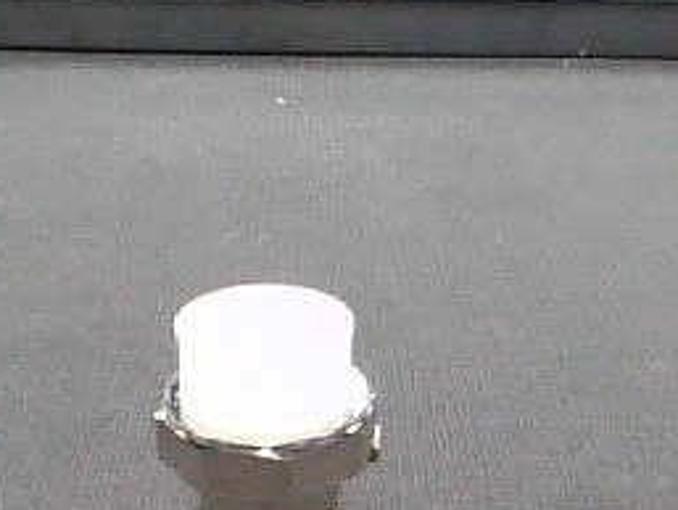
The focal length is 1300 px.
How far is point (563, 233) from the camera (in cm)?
60.5
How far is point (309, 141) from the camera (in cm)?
72.2
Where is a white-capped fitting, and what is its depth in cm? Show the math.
Pixel: (267, 379)
Edge pixels: (177, 369), (350, 361)
Span in pixels = √((350 - 177)² + (369 - 361)²) = 173 px
True span ≈ 3.7 cm
Depth = focal length · true span / span in pixels = 1300 · 3.7 / 173 = 27.8 cm
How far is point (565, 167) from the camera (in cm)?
68.9
